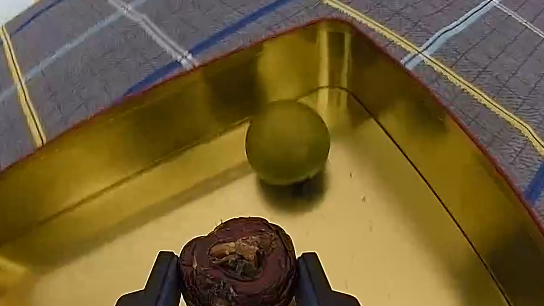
If y grows downward from the top of the photo, does the dark wrinkled fruit near column 240, row 268 have a smaller y than the green fruit near column 287, row 140? Answer: no
In OpenGL-style texture coordinates with v = 0 at the bottom of the image, which has the greater v, the dark wrinkled fruit near column 240, row 268 or the green fruit near column 287, row 140? Answer: the green fruit
Does the dark wrinkled fruit near column 240, row 268 fail to be farther from the camera than the green fruit near column 287, row 140? Answer: yes
